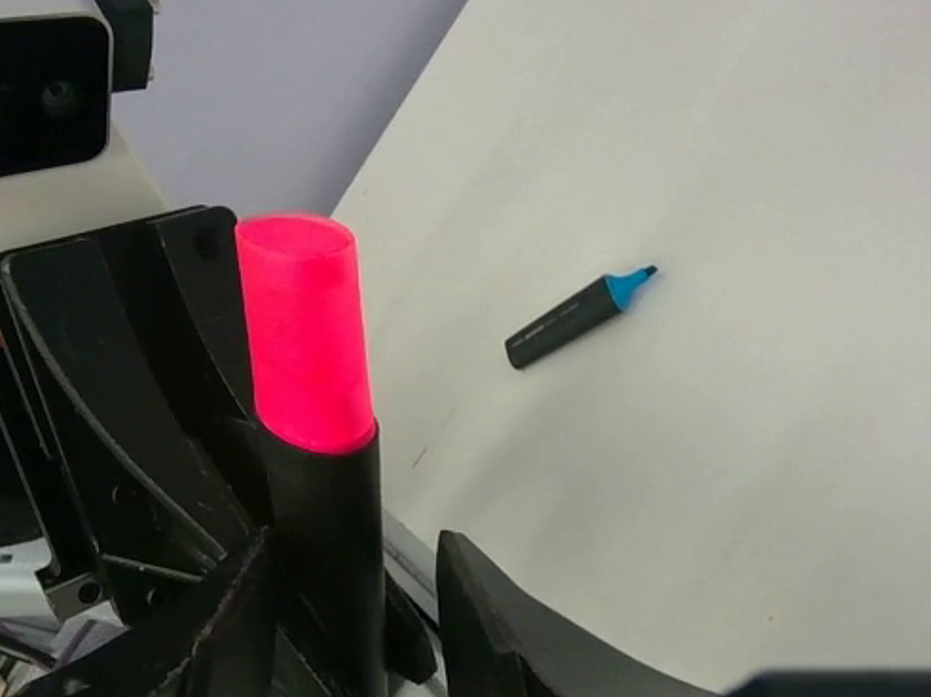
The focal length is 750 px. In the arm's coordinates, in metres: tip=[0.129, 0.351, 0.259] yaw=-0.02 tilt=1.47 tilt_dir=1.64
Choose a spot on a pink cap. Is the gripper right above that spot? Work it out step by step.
Pink cap: at (302, 288)
Where the gripper would land: (357, 549)
Error right in the picture ~ 0.036 m (measured parallel to the ground, though from here the point appears left of the landing spot)
Error up in the picture ~ 0.012 m
Picture right, in the arm's axes = (cos(yaw), sin(yaw)) = (cos(-0.02), sin(-0.02)) = (1.000, -0.020)
Picture up, in the arm's axes = (-sin(yaw), cos(yaw)) = (0.020, 1.000)
Move = error right * picture right + error up * picture up = 0.036 * (1.000, -0.020) + 0.012 * (0.020, 1.000) = (0.036, 0.011) m
Goal = tip + move = (0.129, 0.351) + (0.036, 0.011) = (0.165, 0.362) m
Distance to move = sqrt(0.036**2 + 0.011**2) = 0.038 m
Lined up (within 0.02 m)? 0.038 >= 0.02, so no
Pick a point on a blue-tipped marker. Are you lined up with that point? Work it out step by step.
Blue-tipped marker: at (600, 302)
Where the gripper would land: (357, 549)
Error right in the picture ~ -0.020 m (measured parallel to the ground, though from here the point appears right of the landing spot)
Error up in the picture ~ 0.239 m
Picture right, in the arm's axes = (cos(yaw), sin(yaw)) = (cos(-0.02), sin(-0.02)) = (1.000, -0.020)
Picture up, in the arm's axes = (-sin(yaw), cos(yaw)) = (0.020, 1.000)
Move = error right * picture right + error up * picture up = -0.020 * (1.000, -0.020) + 0.239 * (0.020, 1.000) = (-0.015, 0.239) m
Goal = tip + move = (0.129, 0.351) + (-0.015, 0.239) = (0.114, 0.590) m
Distance to move = sqrt((-0.015)**2 + 0.239**2) = 0.239 m
Lined up (within 0.02 m)? 0.239 >= 0.02, so no
